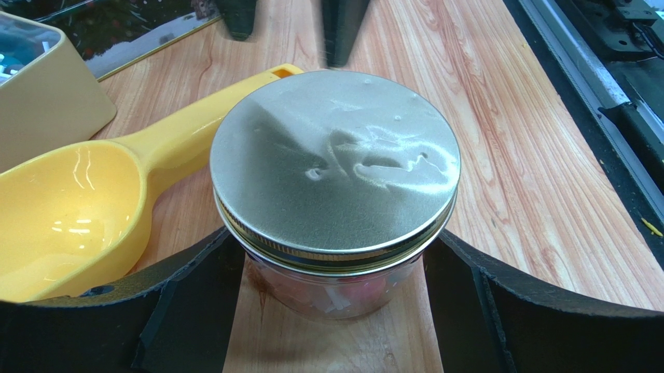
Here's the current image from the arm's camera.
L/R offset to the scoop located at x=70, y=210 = 11.4 centimetres left
